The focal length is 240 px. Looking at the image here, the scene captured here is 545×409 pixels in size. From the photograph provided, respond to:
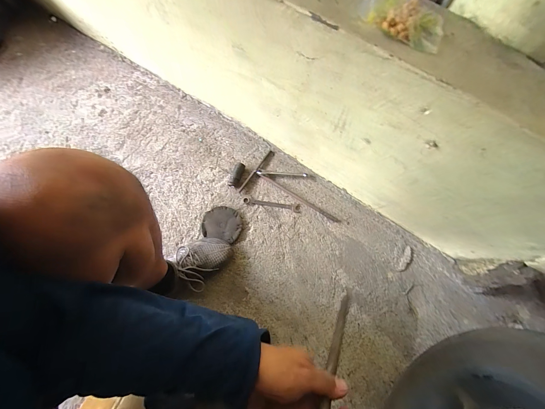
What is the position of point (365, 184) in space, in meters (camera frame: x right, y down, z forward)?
(0.250, -0.055, 0.638)

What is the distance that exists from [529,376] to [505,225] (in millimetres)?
255

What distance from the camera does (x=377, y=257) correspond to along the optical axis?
695 mm

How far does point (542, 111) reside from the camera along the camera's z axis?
0.310 m

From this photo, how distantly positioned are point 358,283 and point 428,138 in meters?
0.432

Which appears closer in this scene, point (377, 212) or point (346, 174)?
point (346, 174)

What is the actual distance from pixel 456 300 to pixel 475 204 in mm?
357

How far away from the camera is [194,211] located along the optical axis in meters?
0.726

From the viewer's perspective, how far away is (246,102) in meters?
0.688

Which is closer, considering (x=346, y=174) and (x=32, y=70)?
(x=346, y=174)

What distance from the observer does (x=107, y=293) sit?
0.284 metres

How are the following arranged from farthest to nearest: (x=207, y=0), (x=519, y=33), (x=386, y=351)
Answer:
(x=386, y=351), (x=207, y=0), (x=519, y=33)

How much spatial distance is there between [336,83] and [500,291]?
75.1cm

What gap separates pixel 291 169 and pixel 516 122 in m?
0.529

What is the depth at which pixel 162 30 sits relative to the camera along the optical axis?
1.930ft

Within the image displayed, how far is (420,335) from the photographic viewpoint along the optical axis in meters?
0.641

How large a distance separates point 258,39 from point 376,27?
213mm

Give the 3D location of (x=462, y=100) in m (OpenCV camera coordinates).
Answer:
(0.259, -0.142, 0.324)

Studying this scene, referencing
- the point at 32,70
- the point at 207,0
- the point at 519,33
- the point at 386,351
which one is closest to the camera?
the point at 519,33

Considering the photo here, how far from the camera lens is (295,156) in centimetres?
75.4

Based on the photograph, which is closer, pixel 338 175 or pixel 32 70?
pixel 338 175

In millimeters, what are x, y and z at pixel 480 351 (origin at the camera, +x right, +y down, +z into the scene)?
(364, 257, 415)

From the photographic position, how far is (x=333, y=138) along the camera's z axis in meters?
0.559
